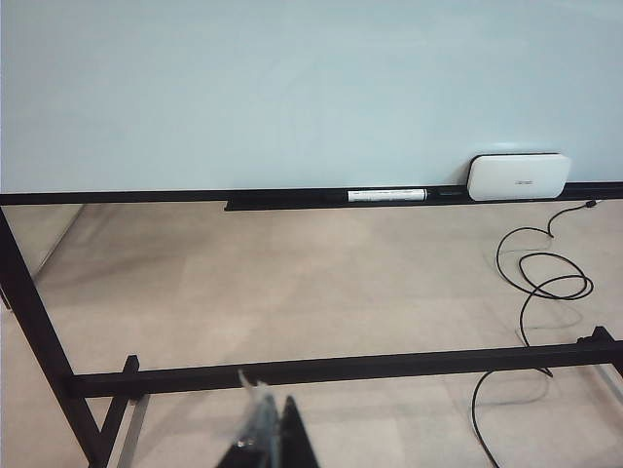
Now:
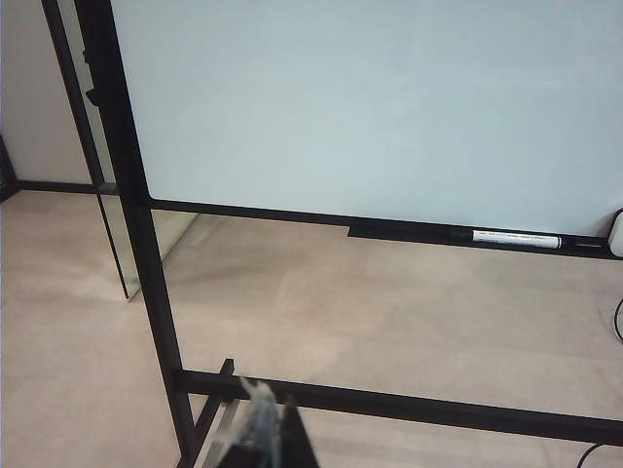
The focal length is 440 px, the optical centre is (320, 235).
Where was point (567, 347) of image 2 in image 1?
[458, 290]
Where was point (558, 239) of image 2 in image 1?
[423, 191]
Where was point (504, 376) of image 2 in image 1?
[407, 325]
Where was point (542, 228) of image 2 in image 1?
[409, 182]
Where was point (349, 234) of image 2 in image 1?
[228, 208]
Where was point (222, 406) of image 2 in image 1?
[131, 404]
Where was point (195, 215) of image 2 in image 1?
[77, 209]
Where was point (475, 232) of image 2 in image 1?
[350, 193]
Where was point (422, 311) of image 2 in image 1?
[329, 276]
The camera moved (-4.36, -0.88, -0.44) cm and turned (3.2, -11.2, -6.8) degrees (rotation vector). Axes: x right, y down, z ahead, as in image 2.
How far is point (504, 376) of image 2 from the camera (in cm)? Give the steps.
In image 1: (407, 325)
Lens distortion: small
Without the rotation = (407, 325) rotated by (-3.2, 11.2, 6.8) degrees = (489, 373)
Parallax in x = 489 − 504 = -15 px
Pixels from centre = 489 − 320 = 169 px
Depth = (focal length × move right − pixels from centre × move ahead) / parallax = (440 × (-4.36) − 169 × (-0.44)) / (-15) = (-1918.4 − (-74.36)) / (-15) = -1844.04 / (-15) = 122.9 cm
